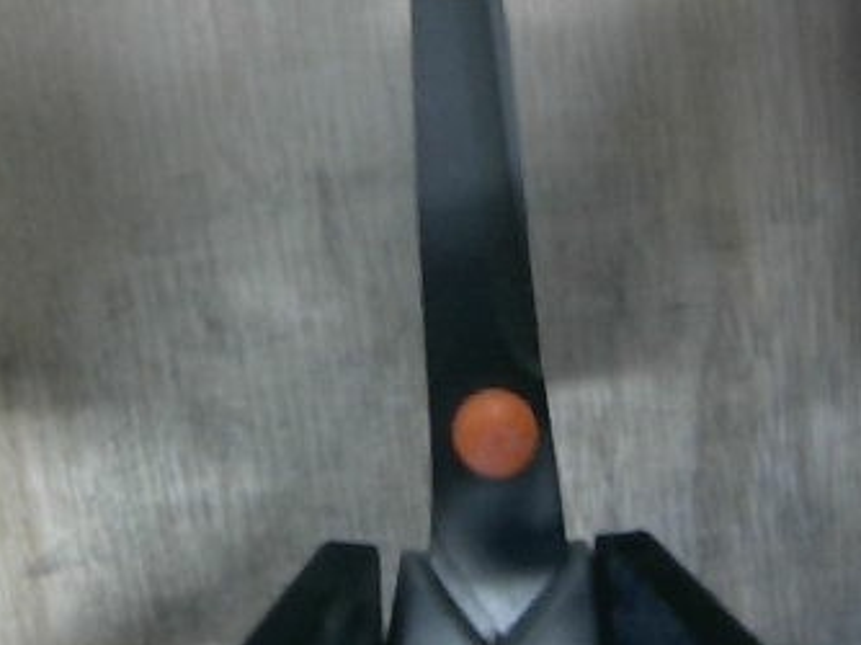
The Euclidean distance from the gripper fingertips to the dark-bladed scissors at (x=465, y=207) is 6 centimeters.
